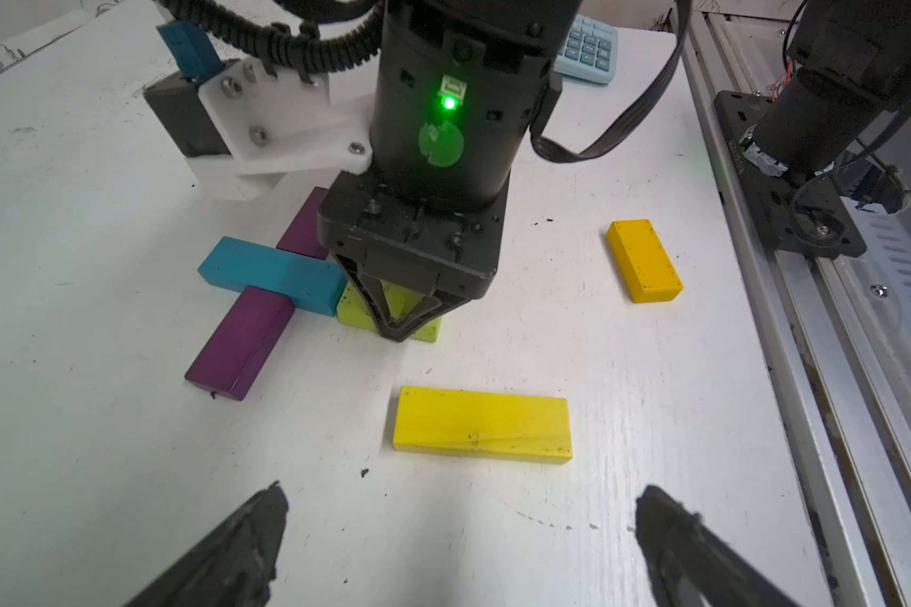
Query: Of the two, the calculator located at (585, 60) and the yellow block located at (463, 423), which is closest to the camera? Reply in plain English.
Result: The nearer one is the yellow block.
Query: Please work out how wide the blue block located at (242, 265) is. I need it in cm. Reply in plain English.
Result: roughly 2.7 centimeters
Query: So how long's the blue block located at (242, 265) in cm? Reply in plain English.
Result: Estimated 9.3 centimeters.
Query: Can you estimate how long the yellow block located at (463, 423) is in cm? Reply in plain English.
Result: About 8.9 centimeters, I think.
